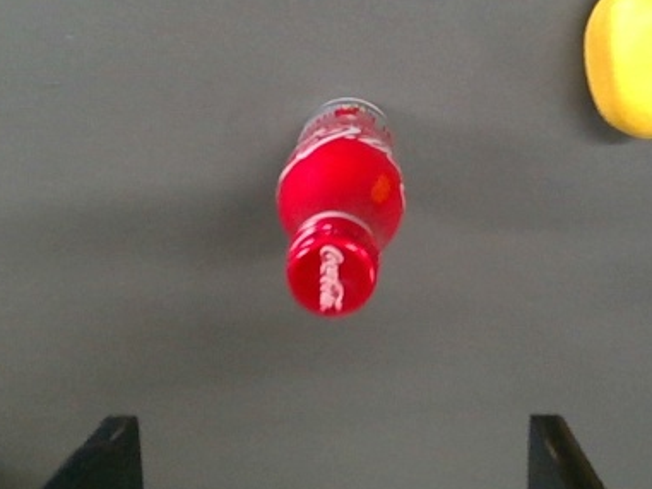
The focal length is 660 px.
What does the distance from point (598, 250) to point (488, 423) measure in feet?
0.431

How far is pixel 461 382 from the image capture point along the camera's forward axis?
41.4 cm

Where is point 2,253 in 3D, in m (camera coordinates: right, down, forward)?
(-0.186, 0.005, 0.393)

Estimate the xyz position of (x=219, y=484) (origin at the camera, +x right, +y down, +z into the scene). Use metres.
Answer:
(-0.068, 0.156, 0.446)

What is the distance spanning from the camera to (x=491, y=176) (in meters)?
0.366

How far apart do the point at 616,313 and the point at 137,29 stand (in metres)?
0.320

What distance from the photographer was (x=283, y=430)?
430 millimetres

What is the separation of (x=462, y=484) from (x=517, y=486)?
0.120 ft

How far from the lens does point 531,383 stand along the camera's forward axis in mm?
412

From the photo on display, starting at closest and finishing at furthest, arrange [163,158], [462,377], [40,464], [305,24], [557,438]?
[557,438]
[305,24]
[163,158]
[462,377]
[40,464]

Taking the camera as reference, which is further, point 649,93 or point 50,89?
point 50,89

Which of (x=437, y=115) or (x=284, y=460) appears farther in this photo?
(x=284, y=460)

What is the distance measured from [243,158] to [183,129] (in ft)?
0.118

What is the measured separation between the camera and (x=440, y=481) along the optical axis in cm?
44.0

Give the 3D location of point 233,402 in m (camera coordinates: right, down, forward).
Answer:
(-0.057, 0.098, 0.424)

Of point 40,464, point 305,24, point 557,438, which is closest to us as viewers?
point 557,438

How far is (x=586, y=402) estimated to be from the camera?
41.6 cm

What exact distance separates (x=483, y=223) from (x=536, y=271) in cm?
4.5

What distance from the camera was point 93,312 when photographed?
405mm

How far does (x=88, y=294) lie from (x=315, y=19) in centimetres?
20.9

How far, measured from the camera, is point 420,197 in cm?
37.2

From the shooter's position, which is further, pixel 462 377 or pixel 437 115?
pixel 462 377

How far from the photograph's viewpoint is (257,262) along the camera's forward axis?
0.390 meters
